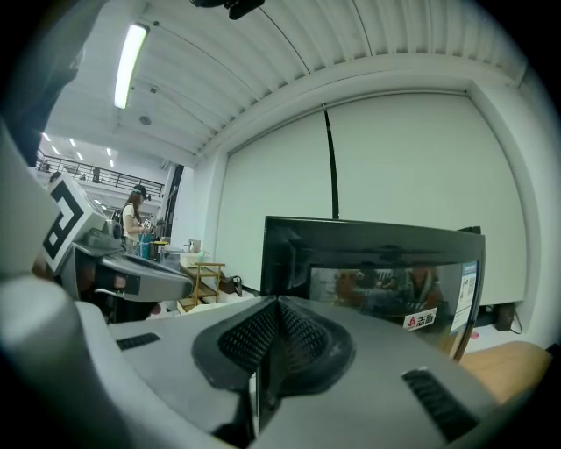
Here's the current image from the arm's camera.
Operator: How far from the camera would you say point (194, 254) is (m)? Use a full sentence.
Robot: Looking through the camera, point (194, 254) is about 1.416 m away.
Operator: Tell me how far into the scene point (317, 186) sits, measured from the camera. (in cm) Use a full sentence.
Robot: Point (317, 186) has a depth from the camera of 111.0 cm.
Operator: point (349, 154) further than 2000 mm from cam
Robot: No
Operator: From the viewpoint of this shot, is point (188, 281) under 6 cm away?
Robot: No
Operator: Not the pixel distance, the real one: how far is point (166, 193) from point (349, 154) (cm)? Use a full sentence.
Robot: The real-world distance between point (166, 193) and point (349, 154) is approximately 691.0 cm.
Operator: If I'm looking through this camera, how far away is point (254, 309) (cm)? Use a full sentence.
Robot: Measured from the camera, point (254, 309) is 8.7 cm away.
